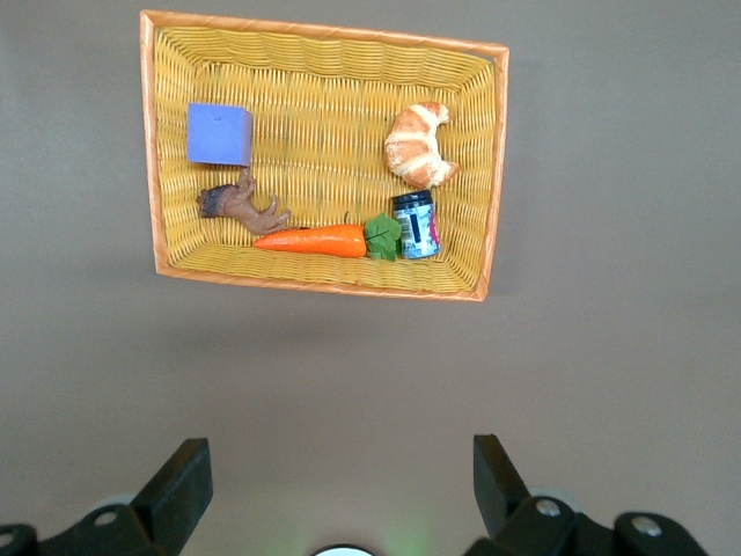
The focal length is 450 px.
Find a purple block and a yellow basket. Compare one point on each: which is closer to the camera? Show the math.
Purple block: at (220, 130), depth ≈ 48.7 cm
Yellow basket: at (322, 89), depth ≈ 53.6 cm
Compare the depths: 48.7 < 53.6
Answer: purple block
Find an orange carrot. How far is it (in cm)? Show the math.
Position in the image: (340, 240)
Edges: (255, 240), (365, 240)
Size in the image = 365 - 255 = 110 px
Real size ≈ 13.8 cm
Distance from the camera = focal length × real size / size in the image = 450 × 13.8 / 110 = 56.5 cm
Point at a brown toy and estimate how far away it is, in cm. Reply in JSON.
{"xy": [229, 202], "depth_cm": 53.3}
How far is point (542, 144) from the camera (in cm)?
55.4
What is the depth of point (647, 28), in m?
0.529
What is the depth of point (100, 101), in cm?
54.0
